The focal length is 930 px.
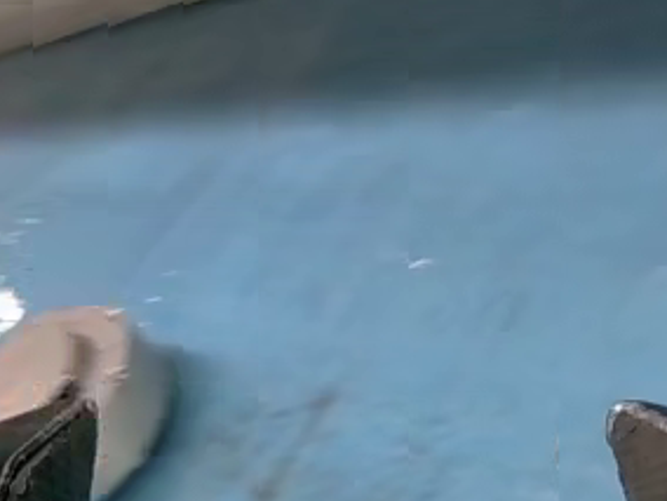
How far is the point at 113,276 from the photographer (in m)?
0.451

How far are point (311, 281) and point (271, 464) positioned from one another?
9.1cm

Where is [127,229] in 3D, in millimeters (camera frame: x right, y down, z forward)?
(-108, -10, 483)

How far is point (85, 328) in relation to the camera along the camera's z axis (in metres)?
0.345

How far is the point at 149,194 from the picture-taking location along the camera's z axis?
19.82 inches

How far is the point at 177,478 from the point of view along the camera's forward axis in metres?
0.317

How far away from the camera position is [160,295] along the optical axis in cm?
41.5

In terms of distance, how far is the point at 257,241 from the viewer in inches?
16.21

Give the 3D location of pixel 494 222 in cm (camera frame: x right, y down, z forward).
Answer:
(5.8, -0.9, 34.6)

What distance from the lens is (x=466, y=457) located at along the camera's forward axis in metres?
0.269

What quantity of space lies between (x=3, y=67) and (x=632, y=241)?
2.460 ft

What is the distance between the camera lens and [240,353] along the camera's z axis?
355mm
